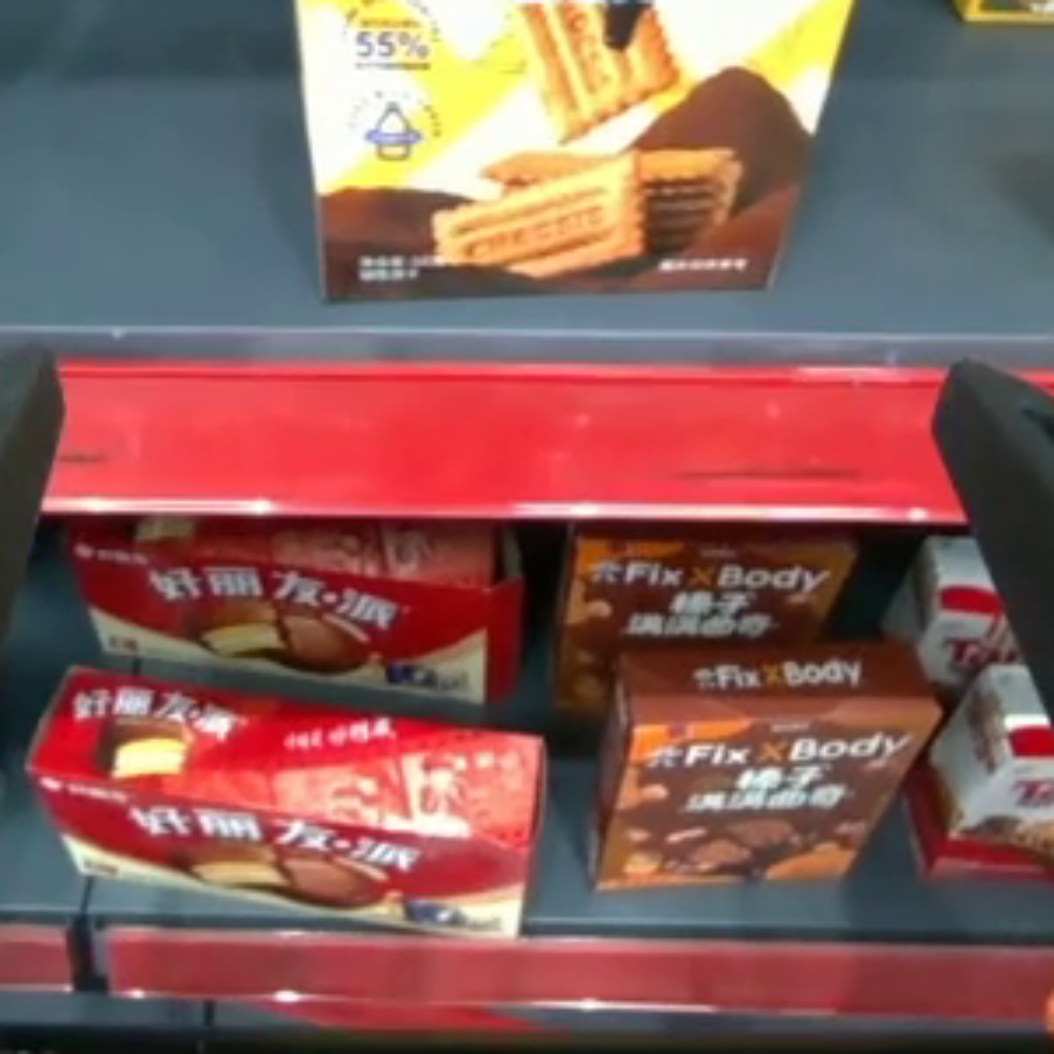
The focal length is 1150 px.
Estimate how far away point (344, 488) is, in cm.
30.5
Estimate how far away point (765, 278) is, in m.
0.298
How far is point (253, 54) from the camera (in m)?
0.392
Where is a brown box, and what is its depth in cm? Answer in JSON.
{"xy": [761, 744], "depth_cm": 50.6}
